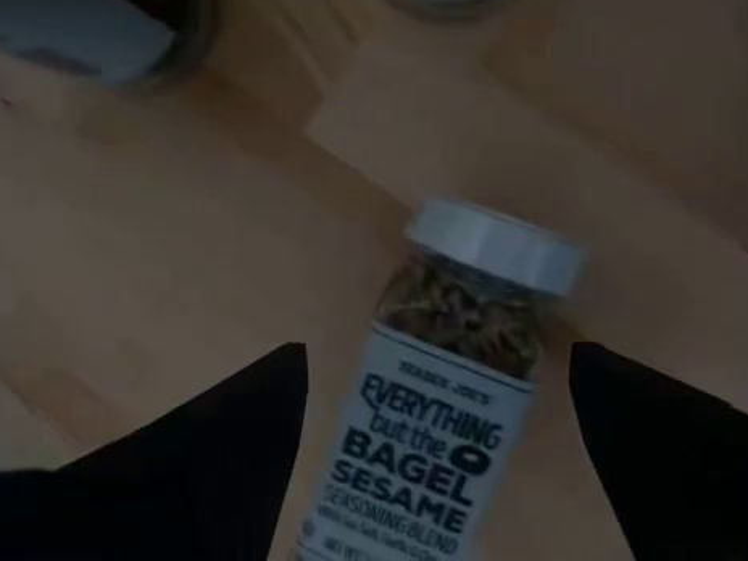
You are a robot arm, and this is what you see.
1. Which side should the gripper move toward to decrease its distance from the lid?
right
2. From the lid, which vertical direction in the image leads to the white-lidded spice jar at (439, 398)? Say up or down.
down
